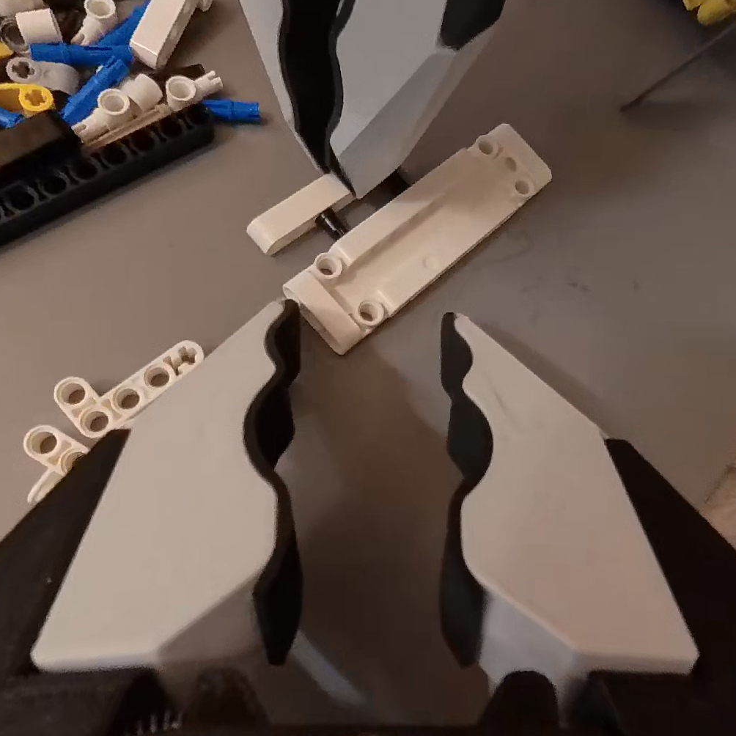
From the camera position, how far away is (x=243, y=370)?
0.11m

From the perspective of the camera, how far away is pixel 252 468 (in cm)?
8.7

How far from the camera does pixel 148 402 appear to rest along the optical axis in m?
0.13

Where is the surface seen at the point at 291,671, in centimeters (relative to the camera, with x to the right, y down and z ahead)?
(-1.7, 6.8, 13.3)

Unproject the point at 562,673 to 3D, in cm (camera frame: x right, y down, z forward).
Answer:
(2.1, 3.3, 6.3)

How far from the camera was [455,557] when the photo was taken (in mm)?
76

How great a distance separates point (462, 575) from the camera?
0.243 feet

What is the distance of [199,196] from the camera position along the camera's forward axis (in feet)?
0.52

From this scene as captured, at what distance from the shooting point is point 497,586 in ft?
0.23

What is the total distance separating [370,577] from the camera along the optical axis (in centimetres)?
14.2

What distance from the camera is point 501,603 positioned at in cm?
6.8
